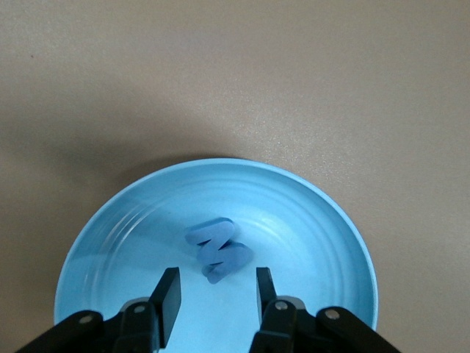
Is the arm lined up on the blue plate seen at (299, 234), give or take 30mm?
nope
